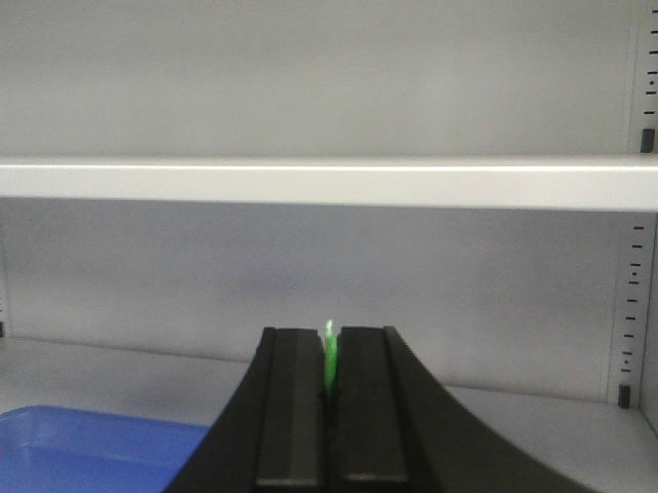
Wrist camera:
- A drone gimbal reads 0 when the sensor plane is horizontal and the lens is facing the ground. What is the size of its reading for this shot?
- 77°
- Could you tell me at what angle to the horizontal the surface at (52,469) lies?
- 0°
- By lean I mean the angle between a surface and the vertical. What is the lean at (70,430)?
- 22°
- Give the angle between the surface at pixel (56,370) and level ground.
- 0°
